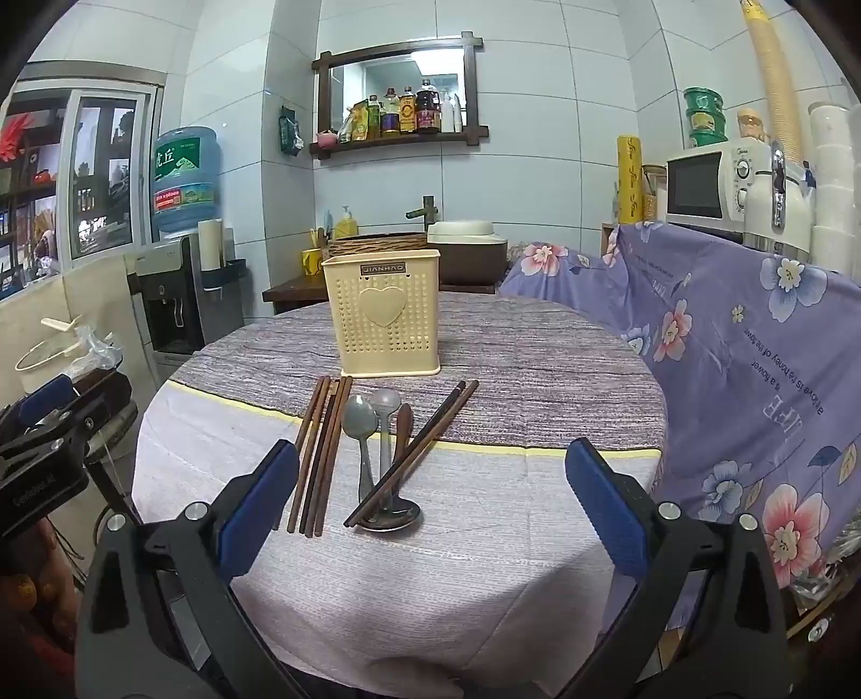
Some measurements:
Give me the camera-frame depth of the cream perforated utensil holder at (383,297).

The cream perforated utensil holder at (383,297) sits about 38.7cm away.

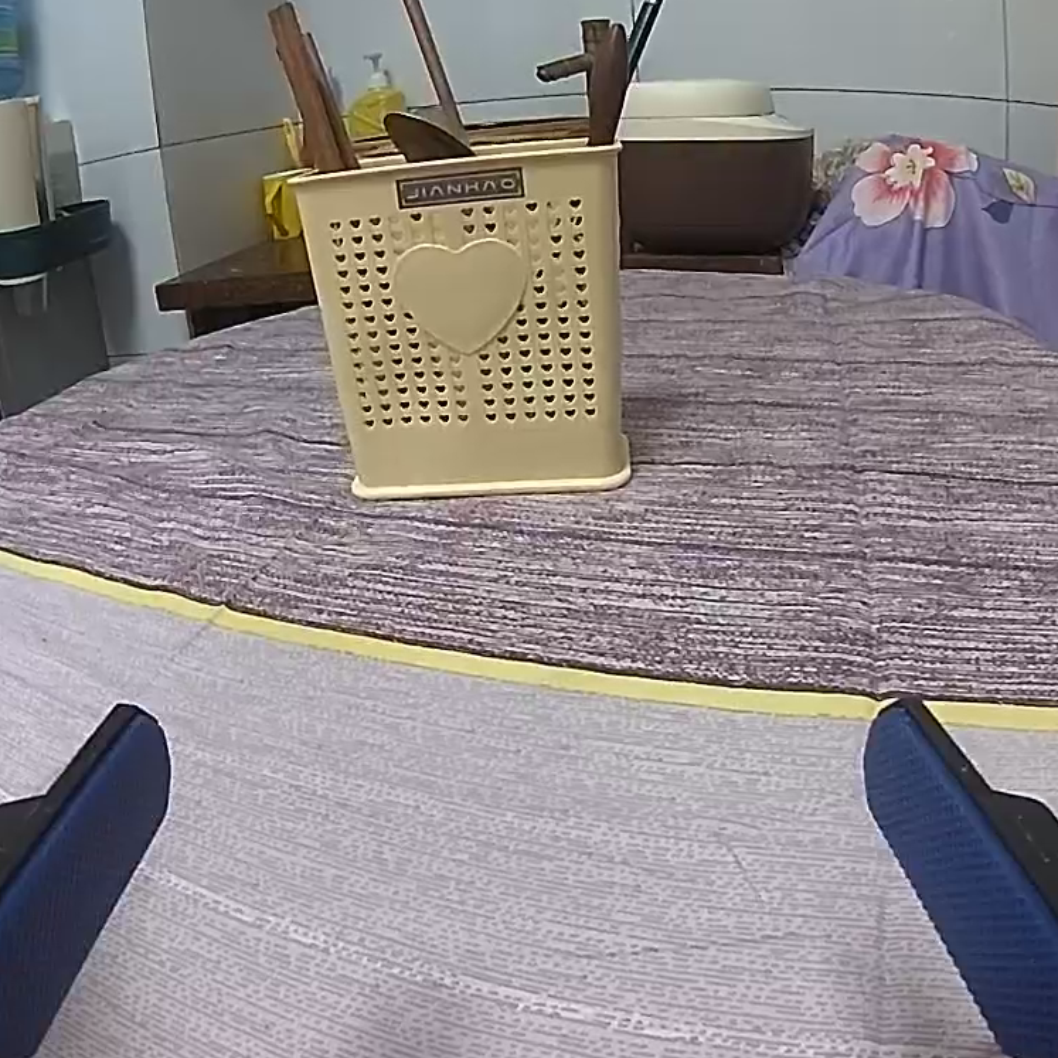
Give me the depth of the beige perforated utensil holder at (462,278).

The beige perforated utensil holder at (462,278) sits about 36.2cm away.

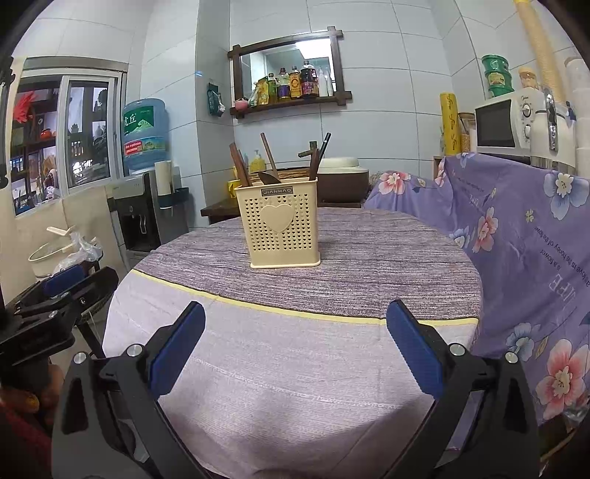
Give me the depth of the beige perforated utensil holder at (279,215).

The beige perforated utensil holder at (279,215) sits about 38.1cm away.

